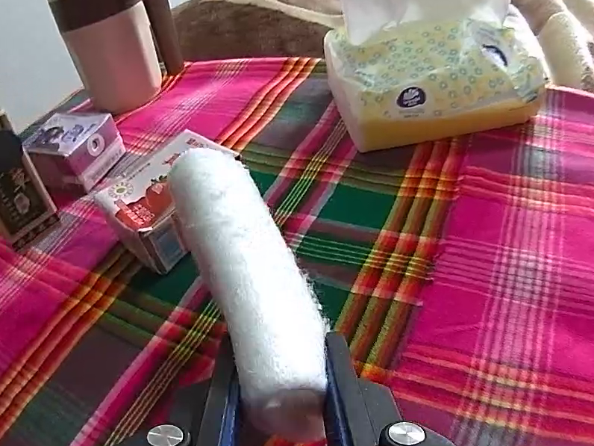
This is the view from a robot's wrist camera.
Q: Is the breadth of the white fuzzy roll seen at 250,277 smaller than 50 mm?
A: Yes
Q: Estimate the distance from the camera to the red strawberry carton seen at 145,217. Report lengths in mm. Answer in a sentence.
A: The red strawberry carton seen at 145,217 has a depth from the camera of 225 mm.
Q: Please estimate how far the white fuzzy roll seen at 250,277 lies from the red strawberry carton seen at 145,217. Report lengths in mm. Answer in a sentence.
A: Taking depth into account, the white fuzzy roll seen at 250,277 and the red strawberry carton seen at 145,217 are 128 mm apart.
